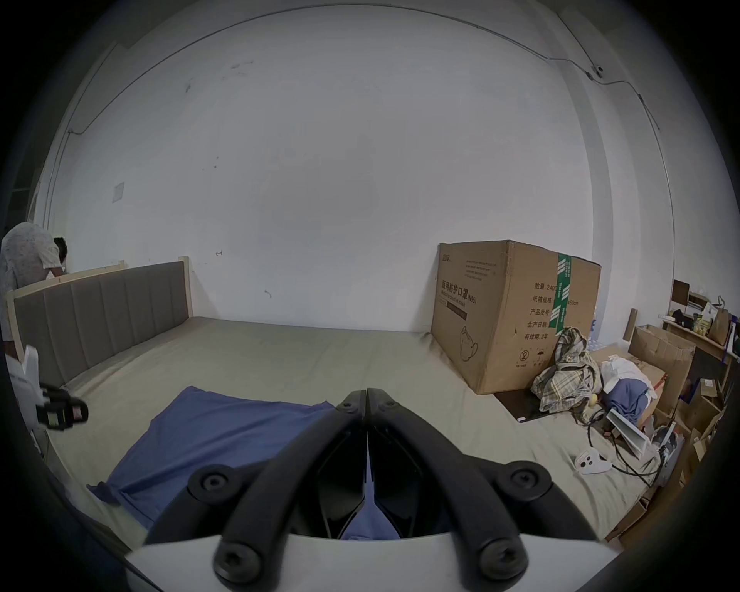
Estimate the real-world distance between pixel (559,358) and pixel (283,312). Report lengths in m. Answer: 1.301 m.
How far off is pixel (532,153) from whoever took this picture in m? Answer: 0.971 m.
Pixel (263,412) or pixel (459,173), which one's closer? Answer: Pixel (263,412).
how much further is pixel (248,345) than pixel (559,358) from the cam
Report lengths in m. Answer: 0.290 m.
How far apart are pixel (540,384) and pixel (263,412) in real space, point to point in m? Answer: 0.867 m.
